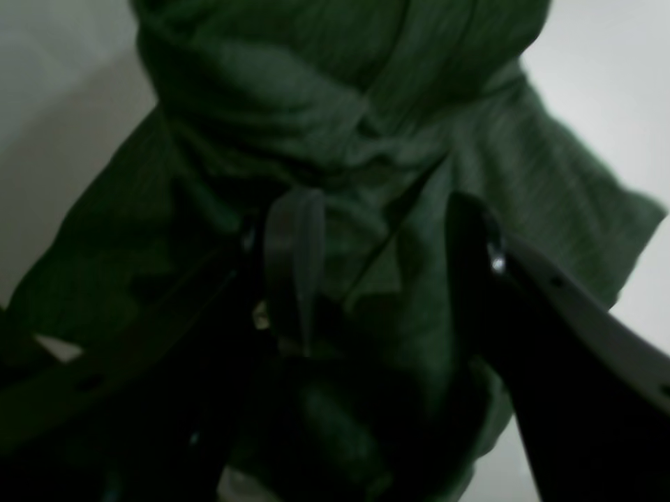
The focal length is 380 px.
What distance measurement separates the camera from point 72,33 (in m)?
0.171

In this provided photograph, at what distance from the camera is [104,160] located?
175mm

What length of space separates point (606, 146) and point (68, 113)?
0.765 ft

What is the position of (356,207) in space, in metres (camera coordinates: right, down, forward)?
(0.008, -0.016, 0.137)

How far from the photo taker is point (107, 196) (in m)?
0.151

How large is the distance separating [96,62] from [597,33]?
21.1 centimetres

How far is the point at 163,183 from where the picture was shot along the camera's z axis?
0.148 meters

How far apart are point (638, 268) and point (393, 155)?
130 millimetres

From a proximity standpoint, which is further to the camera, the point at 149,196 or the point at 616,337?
the point at 149,196

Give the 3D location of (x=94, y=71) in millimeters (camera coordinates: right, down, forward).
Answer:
(-100, -75, 172)

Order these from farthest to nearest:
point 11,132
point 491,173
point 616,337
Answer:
point 11,132 → point 491,173 → point 616,337

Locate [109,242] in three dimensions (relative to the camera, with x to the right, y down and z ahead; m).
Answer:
(-0.083, -0.003, 0.153)

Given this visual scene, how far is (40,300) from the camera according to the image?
0.518ft

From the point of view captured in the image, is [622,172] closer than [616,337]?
No

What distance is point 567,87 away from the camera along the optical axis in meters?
0.154

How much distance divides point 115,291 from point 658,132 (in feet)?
0.771

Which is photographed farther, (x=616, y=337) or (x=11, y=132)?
(x=11, y=132)

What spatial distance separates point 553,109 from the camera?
0.512 feet

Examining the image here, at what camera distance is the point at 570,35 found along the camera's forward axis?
0.492ft

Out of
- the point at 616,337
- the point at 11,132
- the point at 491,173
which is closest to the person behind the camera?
the point at 616,337

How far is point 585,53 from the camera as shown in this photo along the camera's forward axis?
0.151 metres

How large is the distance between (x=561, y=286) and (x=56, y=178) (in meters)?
0.200

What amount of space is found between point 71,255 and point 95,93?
0.071 meters
